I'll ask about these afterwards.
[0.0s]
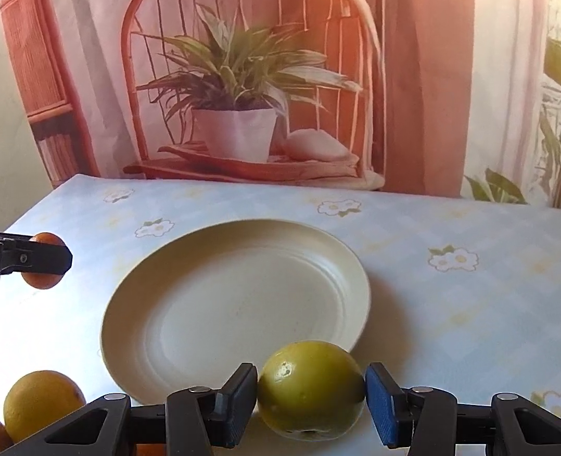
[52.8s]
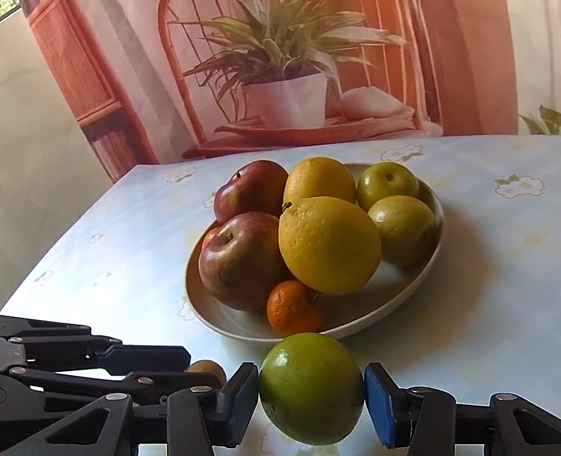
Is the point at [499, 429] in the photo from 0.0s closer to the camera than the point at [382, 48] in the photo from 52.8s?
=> yep
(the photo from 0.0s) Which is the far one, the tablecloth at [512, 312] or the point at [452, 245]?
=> the point at [452, 245]
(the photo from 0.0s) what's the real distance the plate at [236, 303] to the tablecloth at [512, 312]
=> about 21.4 cm
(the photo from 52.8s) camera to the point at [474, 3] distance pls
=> about 37.7 cm
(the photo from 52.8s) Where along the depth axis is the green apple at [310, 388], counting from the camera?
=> about 12.2 cm
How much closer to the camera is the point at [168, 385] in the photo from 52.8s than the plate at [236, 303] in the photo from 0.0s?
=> 11.8 cm
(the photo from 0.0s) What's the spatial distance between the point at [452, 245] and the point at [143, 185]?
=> about 41.8 cm
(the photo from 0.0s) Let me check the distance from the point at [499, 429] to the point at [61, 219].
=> about 55.8 cm
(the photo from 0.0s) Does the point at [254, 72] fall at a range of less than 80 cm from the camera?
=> yep
